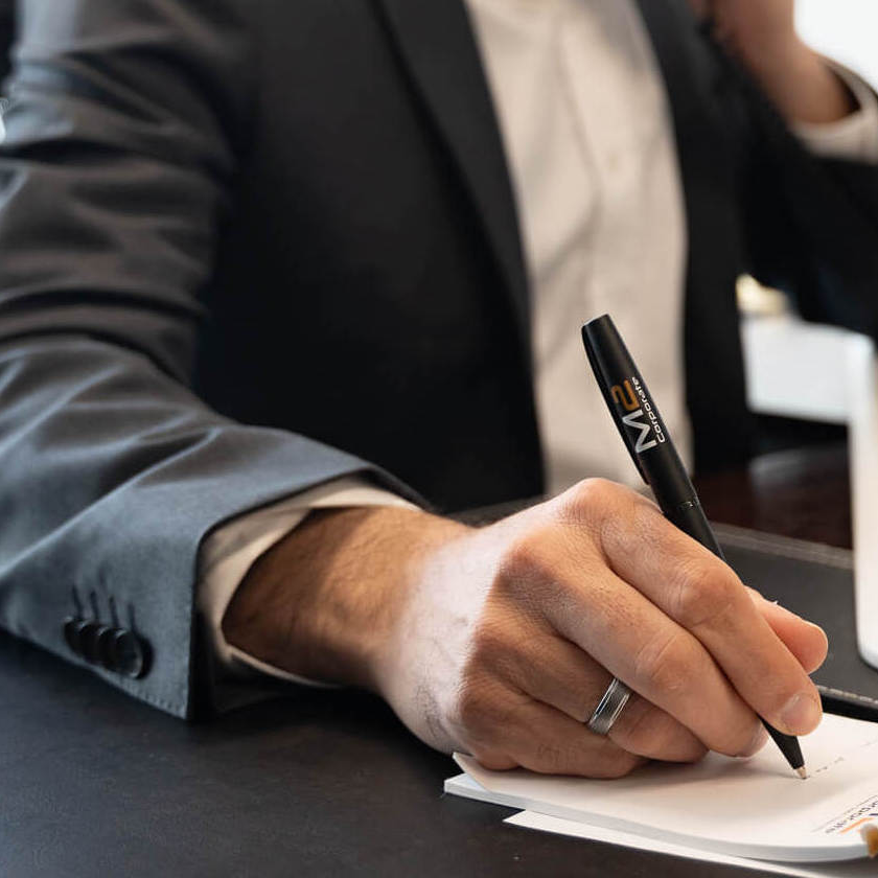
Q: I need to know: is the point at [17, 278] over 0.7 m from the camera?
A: Yes
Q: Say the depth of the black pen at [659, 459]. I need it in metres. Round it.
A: 0.72
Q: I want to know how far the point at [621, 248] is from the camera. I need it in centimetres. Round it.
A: 128
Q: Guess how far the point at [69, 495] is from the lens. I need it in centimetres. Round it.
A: 85
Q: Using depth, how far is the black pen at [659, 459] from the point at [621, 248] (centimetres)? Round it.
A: 57
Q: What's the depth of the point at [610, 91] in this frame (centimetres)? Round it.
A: 130
